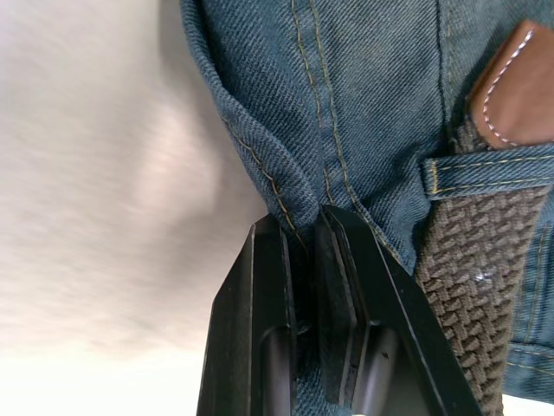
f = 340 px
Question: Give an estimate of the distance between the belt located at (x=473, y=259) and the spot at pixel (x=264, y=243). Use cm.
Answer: Estimated: 7.5 centimetres.

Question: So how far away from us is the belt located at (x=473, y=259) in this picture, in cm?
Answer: 10.7 centimetres or so.

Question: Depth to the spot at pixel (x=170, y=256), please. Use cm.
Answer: About 10.4 centimetres.

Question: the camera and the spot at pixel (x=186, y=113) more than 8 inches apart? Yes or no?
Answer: No

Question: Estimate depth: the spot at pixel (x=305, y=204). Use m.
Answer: 0.081 metres from the camera.

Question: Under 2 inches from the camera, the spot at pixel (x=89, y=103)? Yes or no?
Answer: No

